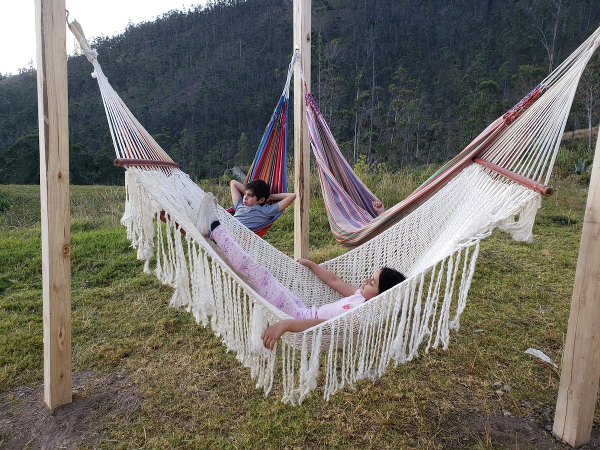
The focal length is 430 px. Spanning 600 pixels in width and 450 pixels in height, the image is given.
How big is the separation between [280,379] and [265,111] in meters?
17.3

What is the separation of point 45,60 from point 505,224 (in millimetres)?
1446

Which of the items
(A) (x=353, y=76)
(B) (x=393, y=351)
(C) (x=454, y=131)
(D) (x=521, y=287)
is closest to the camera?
(B) (x=393, y=351)

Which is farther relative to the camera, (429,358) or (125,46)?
(125,46)

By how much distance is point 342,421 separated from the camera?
1.46 m

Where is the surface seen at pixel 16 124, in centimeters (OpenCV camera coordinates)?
(-1068, -377, 1608)

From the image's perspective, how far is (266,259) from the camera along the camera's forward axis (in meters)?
1.76

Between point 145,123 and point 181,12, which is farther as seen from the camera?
point 181,12

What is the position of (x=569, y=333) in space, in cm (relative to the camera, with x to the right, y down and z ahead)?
(79, 32, 126)

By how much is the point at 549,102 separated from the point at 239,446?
147 centimetres

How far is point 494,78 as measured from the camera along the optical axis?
18.0m

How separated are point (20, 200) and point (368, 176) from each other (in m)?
6.00

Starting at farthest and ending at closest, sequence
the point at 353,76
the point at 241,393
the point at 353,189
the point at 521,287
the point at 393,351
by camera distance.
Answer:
the point at 353,76, the point at 521,287, the point at 353,189, the point at 241,393, the point at 393,351

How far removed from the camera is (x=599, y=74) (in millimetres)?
11648

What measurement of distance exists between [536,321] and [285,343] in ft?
4.73

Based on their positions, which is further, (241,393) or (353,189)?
(353,189)

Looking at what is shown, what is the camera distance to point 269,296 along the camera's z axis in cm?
156

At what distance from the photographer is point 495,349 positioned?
1.88 meters

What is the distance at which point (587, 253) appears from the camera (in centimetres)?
120

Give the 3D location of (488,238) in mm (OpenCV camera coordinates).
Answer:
(1501, 105, 3398)

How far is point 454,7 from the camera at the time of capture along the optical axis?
72.0 ft

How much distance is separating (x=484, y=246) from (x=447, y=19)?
22.3m

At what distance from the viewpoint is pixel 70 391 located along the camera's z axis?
4.91ft
